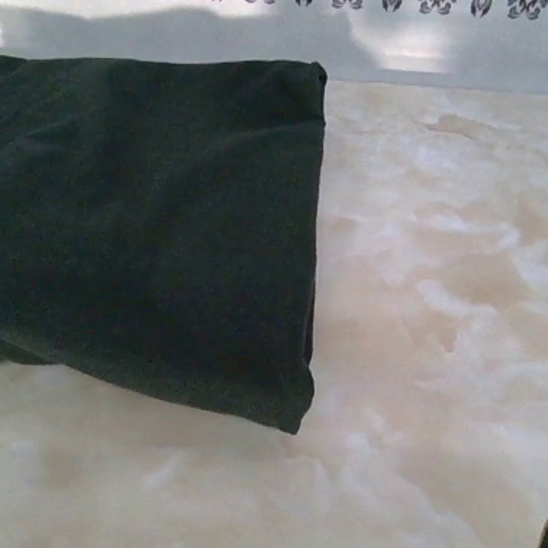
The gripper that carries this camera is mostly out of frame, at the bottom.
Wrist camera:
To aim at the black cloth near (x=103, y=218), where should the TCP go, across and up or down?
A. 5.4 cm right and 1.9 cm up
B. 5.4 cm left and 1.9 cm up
B
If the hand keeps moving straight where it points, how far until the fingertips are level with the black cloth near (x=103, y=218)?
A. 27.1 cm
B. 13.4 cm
B
